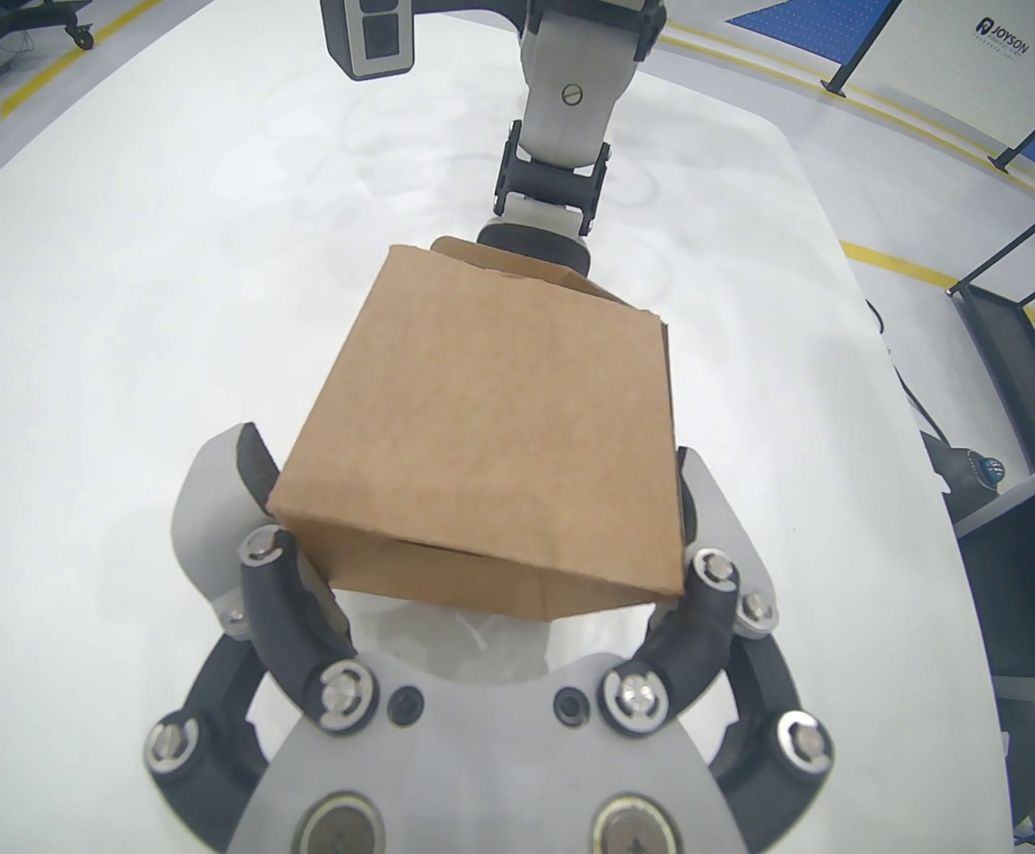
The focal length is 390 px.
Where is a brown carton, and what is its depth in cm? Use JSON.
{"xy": [483, 452], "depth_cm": 8.0}
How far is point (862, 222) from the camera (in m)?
1.446
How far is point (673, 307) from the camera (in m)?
0.237
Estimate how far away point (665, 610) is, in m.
0.080
